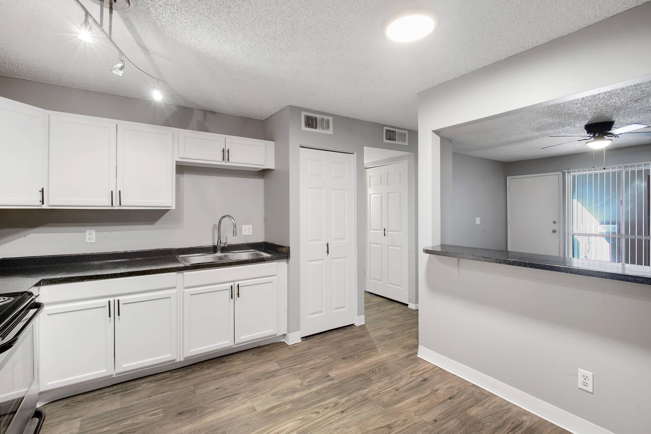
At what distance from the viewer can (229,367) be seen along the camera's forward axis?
2637 mm

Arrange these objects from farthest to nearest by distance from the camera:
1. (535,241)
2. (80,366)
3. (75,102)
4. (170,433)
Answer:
(535,241) → (75,102) → (80,366) → (170,433)

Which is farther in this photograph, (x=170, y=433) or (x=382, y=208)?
(x=382, y=208)

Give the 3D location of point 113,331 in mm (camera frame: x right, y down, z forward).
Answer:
(-1600, 862, 2287)

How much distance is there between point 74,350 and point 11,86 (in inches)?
84.4

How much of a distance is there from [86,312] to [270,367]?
1466 millimetres

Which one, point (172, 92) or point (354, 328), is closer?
point (172, 92)

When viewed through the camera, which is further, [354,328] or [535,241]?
[535,241]

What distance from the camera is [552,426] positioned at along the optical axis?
1.89 m

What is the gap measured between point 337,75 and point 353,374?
8.02 feet

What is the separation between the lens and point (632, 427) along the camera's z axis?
164 cm

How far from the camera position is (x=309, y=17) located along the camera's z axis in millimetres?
1716

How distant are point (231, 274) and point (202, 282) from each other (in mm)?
261

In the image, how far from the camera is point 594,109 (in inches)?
115

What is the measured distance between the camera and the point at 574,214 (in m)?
5.21

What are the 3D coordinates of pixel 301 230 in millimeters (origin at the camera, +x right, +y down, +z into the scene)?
(-256, 141, 3195)

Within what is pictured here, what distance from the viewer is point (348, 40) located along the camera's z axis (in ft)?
6.37

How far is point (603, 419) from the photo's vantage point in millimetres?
1736

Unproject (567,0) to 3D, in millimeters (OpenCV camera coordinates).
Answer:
(1249, -1117, 1565)

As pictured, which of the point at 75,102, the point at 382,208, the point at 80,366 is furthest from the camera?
the point at 382,208

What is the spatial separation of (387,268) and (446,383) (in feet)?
7.34

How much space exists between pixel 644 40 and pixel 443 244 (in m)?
1.96

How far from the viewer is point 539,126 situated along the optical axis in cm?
356
